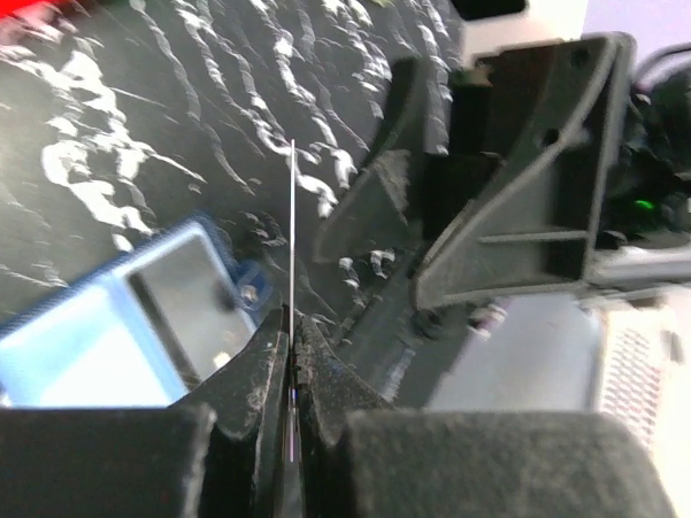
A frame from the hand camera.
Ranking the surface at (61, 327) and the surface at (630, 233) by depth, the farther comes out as the surface at (630, 233).
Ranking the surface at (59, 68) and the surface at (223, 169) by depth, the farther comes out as the surface at (223, 169).
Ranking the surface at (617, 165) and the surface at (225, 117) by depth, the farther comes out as the surface at (225, 117).
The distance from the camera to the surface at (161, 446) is 0.031 m.
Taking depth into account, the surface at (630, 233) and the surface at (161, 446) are 0.355 m apart.
